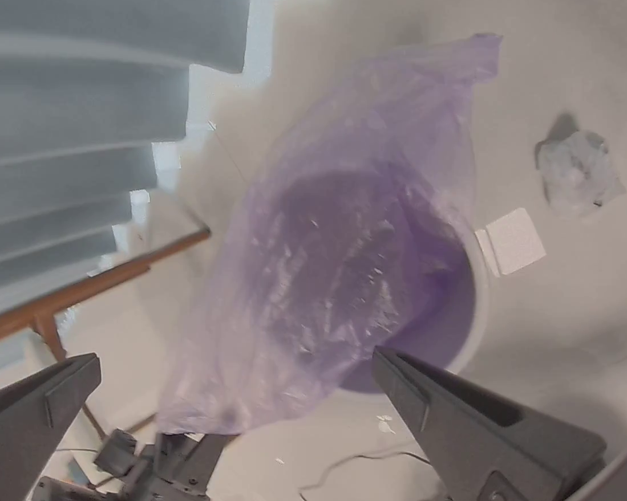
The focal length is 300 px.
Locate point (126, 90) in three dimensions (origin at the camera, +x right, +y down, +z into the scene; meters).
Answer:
(-0.293, -0.259, 0.372)

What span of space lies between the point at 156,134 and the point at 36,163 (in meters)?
0.23

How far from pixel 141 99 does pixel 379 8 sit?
16.06 inches

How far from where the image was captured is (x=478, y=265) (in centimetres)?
19.7

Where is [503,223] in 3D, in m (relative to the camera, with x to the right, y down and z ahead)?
(0.262, -0.031, 0.386)

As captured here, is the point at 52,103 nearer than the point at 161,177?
Yes

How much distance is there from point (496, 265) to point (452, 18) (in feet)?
1.10

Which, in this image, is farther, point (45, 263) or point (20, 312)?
point (45, 263)

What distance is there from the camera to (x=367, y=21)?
36.1cm

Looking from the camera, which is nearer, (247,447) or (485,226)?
(485,226)

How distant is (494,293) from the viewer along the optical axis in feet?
1.38

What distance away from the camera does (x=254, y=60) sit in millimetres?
455

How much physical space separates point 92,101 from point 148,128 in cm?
12.1

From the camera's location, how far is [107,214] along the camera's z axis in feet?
2.17

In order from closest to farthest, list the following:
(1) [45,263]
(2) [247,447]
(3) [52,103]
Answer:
1. (3) [52,103]
2. (1) [45,263]
3. (2) [247,447]

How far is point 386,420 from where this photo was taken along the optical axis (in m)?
0.59

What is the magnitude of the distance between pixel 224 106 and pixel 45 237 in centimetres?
54.0

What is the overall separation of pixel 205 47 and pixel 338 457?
924 mm

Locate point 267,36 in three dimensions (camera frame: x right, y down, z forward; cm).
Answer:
(-6.3, -36.6, 42.8)

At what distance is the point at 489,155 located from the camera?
36.6 cm

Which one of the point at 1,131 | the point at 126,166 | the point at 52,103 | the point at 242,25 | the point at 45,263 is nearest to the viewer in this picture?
the point at 1,131

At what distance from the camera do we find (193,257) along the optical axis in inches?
27.28

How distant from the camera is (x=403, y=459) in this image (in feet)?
1.97
